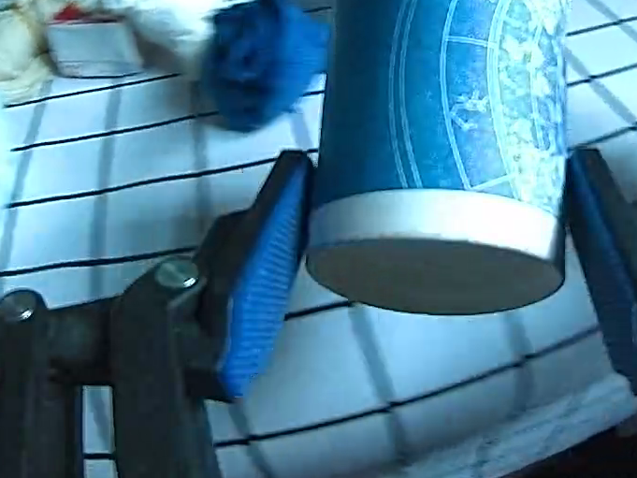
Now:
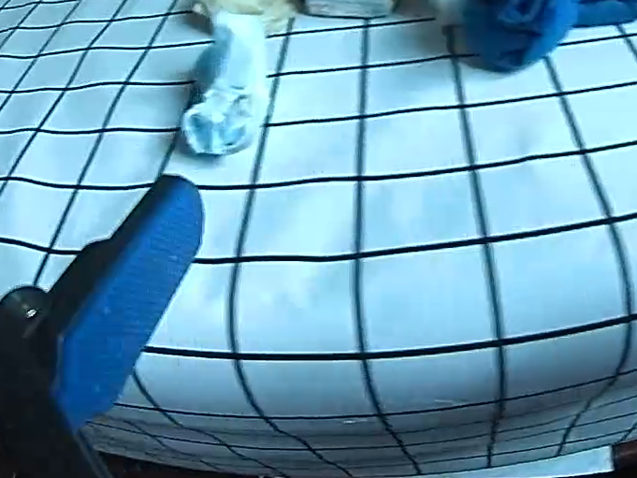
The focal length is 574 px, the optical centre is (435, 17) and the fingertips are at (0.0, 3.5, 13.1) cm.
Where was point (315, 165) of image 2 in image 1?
[57, 248]
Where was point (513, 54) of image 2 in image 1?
[249, 112]
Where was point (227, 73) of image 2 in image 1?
out of view
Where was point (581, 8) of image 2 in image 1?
[324, 52]
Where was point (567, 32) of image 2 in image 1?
[311, 79]
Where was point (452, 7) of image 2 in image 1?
[195, 62]
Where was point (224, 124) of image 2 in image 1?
out of view
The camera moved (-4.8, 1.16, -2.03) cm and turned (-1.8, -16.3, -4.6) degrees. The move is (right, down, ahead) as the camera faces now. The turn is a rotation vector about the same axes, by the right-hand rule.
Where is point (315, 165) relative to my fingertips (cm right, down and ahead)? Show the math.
Same point in image 1: (57, 248)
Lens distortion: too large to triangulate
Depth by eye ≈ 23.0 cm
Right of the camera ≈ -5.0 cm
Down from the camera ≈ 6.1 cm
Offset = (right, down, depth) - fingertips = (-5.0, 6.1, 23.0) - (0.0, 3.5, 13.1) = (-5.0, 2.6, 9.9) cm
If I closed now, would that point be between the fingertips? no
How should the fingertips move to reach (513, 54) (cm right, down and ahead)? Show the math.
Same point in image 1: (249, 112)
Lens distortion: too large to triangulate
Depth by eye ≈ 26.6 cm
Right of the camera = (x - centre x) · depth / focal length = (513 - 435) · 26.6 / 574 = 3.6 cm
Down from the camera = (y - centre y) · depth / focal length = (54 - 17) · 26.6 / 574 = 1.7 cm
Offset = (right, down, depth) - fingertips = (3.6, 1.7, 26.6) - (0.0, 3.5, 13.1) = (3.6, -1.8, 13.5) cm
If I closed now, would that point be between the fingertips? no
